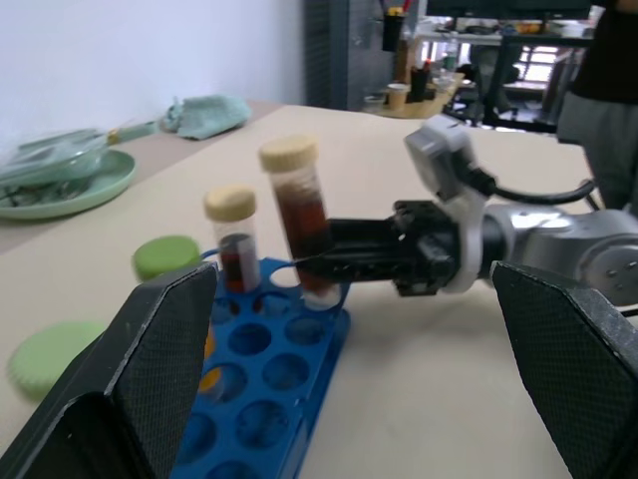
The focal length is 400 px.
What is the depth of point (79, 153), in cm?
50.6
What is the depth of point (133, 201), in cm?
52.5
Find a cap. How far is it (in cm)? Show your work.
Pixel: (284, 155)
Edge pixels: (262, 162), (317, 146)
Span in pixels = sqrt((317 - 262)**2 + (162 - 146)**2) = 57 px
Actual span ~ 3.2 cm
Depth = focal length * actual span / span in pixels = 400 * 3.2 / 57 = 22.5 cm
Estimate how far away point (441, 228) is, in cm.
26.0
